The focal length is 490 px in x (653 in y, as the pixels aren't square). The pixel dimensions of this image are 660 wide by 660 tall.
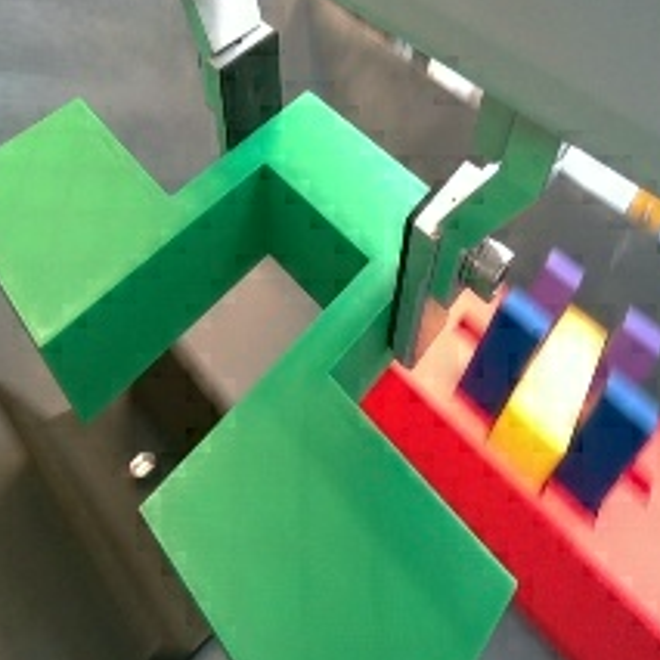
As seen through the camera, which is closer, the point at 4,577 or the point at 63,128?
the point at 63,128

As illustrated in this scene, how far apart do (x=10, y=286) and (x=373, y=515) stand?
0.346ft

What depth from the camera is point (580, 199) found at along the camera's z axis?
1.773ft

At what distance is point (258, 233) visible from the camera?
15.7 cm

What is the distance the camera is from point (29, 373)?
0.870 ft

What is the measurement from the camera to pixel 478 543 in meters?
0.095

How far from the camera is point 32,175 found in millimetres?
140

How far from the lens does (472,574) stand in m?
0.093

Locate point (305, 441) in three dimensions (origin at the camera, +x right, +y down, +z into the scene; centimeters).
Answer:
(-0.5, 1.8, 10.4)

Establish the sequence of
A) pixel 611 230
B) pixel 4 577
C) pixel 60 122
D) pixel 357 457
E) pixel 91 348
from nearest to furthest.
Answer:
pixel 357 457, pixel 91 348, pixel 60 122, pixel 4 577, pixel 611 230

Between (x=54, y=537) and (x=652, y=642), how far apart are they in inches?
12.22

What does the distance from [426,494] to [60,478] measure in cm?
16.5

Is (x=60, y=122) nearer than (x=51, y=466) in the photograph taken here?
Yes

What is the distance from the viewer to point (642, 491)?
37.4cm

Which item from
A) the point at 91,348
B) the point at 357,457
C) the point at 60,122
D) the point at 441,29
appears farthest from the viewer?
the point at 60,122

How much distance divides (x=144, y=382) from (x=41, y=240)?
14.8 centimetres

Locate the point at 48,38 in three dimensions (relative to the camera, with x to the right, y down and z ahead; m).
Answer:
(-0.220, -0.171, 0.367)

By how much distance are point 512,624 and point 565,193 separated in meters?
0.380

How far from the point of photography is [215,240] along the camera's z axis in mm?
144

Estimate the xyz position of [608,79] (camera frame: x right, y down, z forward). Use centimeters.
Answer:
(3.3, -2.2, 6.0)

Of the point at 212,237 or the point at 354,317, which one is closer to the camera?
the point at 354,317

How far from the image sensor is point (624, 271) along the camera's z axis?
52.2 centimetres

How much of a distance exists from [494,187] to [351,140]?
0.064 meters
